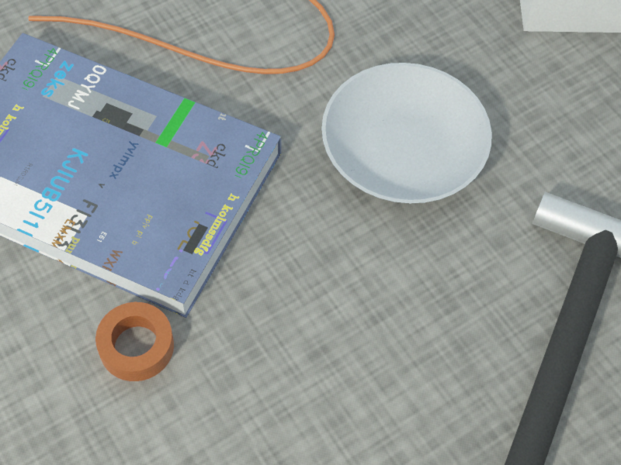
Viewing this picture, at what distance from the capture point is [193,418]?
765mm

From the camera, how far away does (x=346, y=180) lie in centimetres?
86.6

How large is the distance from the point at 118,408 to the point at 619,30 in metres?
0.536

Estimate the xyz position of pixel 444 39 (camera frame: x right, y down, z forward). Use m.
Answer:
(0.116, -0.167, 0.939)

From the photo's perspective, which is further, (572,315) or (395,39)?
(395,39)

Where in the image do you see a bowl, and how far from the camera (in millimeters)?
[407,132], 885 millimeters

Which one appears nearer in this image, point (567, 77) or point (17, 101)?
point (17, 101)

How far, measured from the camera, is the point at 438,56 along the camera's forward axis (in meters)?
0.930

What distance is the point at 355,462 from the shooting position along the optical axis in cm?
75.3

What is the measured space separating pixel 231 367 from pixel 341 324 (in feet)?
0.287

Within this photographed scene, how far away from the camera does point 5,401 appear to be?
76.8 centimetres

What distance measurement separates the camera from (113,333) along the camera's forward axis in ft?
2.563

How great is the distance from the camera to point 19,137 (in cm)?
84.8

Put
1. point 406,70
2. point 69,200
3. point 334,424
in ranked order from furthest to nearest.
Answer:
point 406,70, point 69,200, point 334,424

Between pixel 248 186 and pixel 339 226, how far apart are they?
0.257 ft

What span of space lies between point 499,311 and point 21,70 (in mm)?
428

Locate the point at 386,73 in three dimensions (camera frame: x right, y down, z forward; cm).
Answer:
(6.2, -13.2, 89.3)

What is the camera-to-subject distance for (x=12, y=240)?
83.0cm
